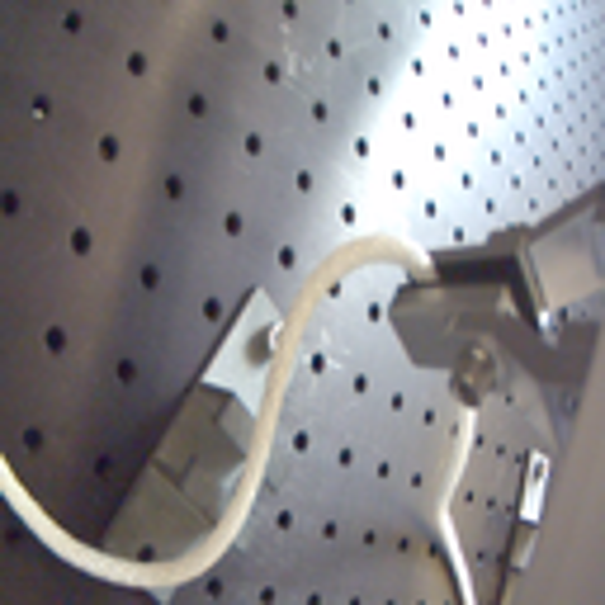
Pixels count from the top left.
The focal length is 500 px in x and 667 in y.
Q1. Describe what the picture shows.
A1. A pale cable curves in front of a metal surface dotted with rows of holes, with grey metal blocks and brackets around it.

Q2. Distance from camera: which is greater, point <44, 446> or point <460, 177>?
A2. point <460, 177>

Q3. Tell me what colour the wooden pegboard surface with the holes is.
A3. It looks like metal, not wood, and it's silvery grey.

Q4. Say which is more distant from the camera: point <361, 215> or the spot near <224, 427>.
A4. point <361, 215>

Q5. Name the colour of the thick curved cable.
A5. Cream or off-white

